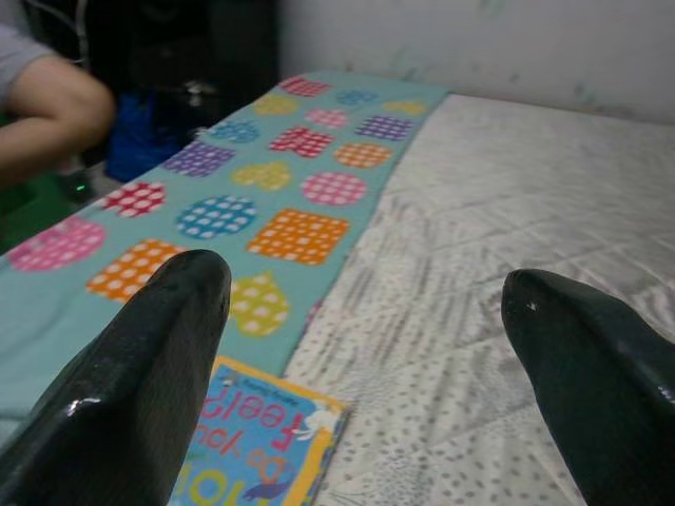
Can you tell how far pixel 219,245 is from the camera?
Somewhere near 27.2 in.
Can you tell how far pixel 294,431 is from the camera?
Somewhere near 17.0 in.
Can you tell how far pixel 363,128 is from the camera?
Somewhere near 42.2 in.
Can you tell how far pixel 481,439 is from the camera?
Somewhere near 17.1 in.
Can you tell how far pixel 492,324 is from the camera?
Somewhere near 22.2 in.
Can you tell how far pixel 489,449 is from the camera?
Somewhere near 16.8 in.
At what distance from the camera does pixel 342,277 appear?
Around 25.0 in.
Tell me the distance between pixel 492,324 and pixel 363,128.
~26.3 in
